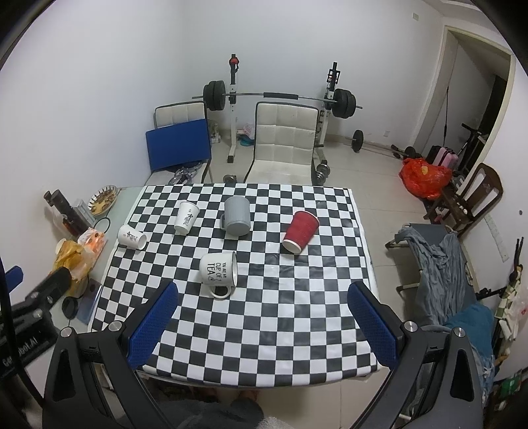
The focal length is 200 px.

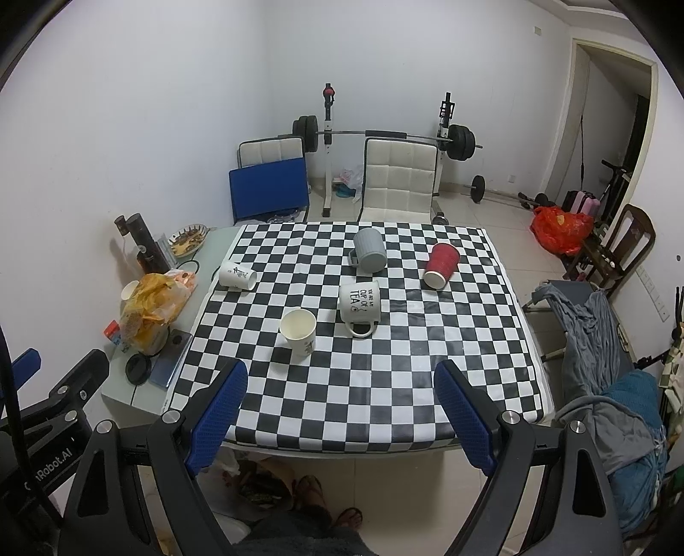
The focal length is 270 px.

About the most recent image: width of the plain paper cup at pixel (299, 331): 7.0 centimeters.
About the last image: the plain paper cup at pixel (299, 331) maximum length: 10.1 centimeters.
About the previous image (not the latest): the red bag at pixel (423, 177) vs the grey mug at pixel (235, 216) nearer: The grey mug.
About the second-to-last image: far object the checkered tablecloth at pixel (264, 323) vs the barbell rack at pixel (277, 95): The barbell rack.
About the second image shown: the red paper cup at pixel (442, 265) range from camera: 67.2 centimeters.
